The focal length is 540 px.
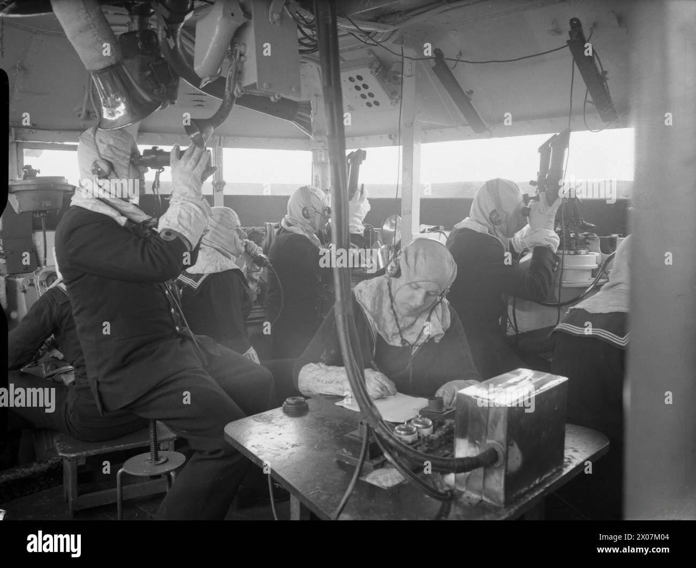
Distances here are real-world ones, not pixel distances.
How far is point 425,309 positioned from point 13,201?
2582 millimetres

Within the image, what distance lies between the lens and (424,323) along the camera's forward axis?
2.09 metres

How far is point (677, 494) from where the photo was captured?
3.95 feet

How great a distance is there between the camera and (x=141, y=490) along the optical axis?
2348mm

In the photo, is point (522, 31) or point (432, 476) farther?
point (522, 31)

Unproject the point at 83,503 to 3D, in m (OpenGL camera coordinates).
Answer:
(-1.09, -0.90, -2.22)

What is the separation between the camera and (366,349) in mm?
2025

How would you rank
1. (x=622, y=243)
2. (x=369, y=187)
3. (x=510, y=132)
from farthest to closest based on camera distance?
1. (x=369, y=187)
2. (x=510, y=132)
3. (x=622, y=243)

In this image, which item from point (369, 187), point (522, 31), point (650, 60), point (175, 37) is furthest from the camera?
point (369, 187)

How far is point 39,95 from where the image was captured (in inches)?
139

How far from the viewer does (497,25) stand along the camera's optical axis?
2873mm

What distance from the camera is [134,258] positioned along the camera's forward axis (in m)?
1.68

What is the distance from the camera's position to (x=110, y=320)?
174cm

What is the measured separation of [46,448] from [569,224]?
9.80 ft

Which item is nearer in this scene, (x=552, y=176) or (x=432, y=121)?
(x=552, y=176)

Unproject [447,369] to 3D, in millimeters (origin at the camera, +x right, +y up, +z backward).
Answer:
(384, -328, -2084)

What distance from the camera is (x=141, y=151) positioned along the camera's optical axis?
2064mm

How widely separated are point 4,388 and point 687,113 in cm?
220

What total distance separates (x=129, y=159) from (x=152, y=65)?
1.39ft

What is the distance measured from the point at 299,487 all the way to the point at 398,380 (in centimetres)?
102

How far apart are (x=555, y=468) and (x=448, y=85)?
2.80 m

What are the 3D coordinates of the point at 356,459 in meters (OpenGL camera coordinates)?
(0.02, -0.39, -1.19)

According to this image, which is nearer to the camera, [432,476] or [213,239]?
[432,476]
